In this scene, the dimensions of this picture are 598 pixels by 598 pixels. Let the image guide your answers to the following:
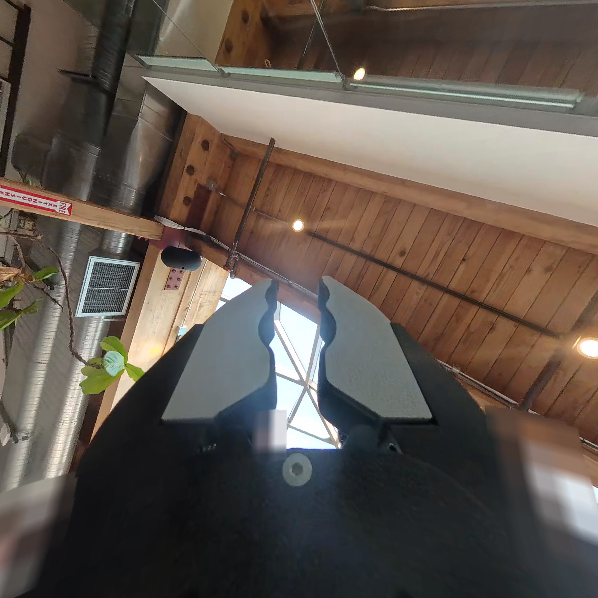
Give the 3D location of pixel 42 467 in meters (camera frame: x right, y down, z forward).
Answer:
(-3.495, 2.294, 3.419)

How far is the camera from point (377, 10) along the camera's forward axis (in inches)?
78.75

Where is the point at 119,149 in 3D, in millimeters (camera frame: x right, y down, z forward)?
(-1865, -1549, 2602)

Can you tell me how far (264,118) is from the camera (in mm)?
1910

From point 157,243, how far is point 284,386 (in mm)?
3038

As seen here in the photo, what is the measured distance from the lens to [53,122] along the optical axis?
13.645 ft

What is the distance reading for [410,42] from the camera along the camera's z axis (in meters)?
2.136

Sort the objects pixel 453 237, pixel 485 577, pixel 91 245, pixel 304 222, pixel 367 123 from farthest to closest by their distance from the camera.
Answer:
pixel 91 245 → pixel 304 222 → pixel 453 237 → pixel 367 123 → pixel 485 577

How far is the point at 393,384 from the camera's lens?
7.1 cm

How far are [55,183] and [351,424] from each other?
15.128ft

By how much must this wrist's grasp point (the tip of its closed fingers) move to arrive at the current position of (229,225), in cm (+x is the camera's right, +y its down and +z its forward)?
(-84.5, -89.3, 291.7)

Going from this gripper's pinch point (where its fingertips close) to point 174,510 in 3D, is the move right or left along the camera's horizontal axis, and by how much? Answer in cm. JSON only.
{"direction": "left", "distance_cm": 2.1}

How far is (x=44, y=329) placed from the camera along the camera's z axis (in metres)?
3.388

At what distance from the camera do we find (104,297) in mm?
2751

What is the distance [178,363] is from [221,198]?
3.425 meters

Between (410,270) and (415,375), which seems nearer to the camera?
(415,375)

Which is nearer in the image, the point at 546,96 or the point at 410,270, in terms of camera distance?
the point at 546,96

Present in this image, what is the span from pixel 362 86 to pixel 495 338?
6.091ft

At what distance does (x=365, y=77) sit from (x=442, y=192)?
94.7 cm

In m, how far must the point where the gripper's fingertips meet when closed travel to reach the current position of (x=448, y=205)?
2.140

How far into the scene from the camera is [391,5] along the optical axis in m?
1.950

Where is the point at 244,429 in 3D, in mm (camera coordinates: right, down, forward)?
(-14, 33, 64)

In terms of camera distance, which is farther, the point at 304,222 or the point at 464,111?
the point at 304,222

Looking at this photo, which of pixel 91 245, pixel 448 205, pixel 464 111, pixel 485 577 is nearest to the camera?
pixel 485 577

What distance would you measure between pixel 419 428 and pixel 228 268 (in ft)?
8.352

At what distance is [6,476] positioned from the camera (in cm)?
382.8

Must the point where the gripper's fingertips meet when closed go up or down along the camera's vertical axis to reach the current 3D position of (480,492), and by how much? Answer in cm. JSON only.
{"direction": "down", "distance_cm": 4.8}
